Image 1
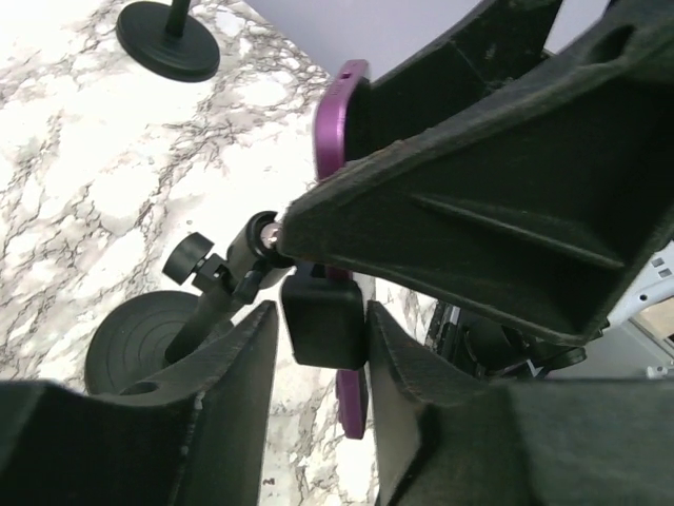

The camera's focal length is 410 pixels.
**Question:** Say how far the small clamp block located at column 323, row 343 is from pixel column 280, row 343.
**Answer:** 0.252 metres.

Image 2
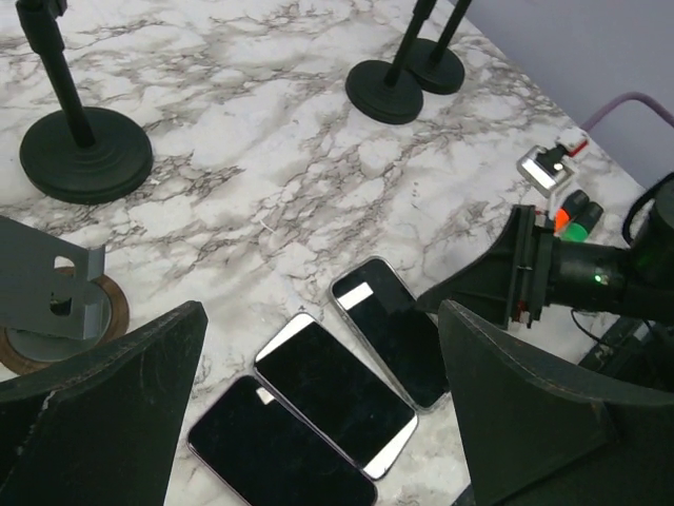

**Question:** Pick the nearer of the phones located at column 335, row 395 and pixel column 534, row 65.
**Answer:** The phones located at column 335, row 395.

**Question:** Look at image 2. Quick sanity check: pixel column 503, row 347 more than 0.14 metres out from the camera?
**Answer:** Nope.

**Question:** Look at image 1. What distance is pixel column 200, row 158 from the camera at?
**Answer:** 0.425 metres.

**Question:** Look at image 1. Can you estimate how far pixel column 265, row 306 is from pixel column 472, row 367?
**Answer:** 0.387 metres.

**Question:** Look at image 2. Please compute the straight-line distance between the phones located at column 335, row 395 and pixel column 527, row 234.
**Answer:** 0.204 metres.

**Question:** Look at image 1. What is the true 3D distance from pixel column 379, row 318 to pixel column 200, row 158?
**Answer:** 0.361 metres.

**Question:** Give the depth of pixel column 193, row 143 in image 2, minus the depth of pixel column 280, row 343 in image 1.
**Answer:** 0.075 metres.

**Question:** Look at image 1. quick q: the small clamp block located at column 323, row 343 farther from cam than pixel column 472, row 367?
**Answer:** Nope.

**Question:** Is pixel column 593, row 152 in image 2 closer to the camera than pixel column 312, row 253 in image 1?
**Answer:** Nope.

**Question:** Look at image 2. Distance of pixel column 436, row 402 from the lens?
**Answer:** 0.376 metres.

